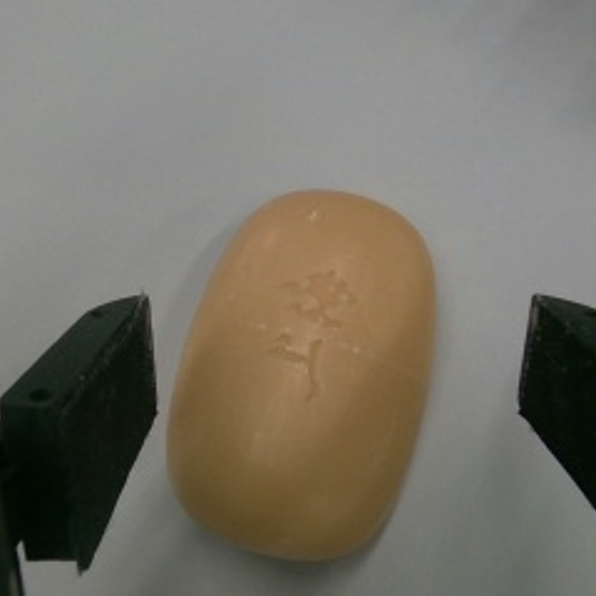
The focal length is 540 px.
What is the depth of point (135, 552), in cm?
12.6
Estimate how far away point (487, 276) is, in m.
0.155
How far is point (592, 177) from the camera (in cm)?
16.9
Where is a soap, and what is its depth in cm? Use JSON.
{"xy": [304, 373], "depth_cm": 12.0}
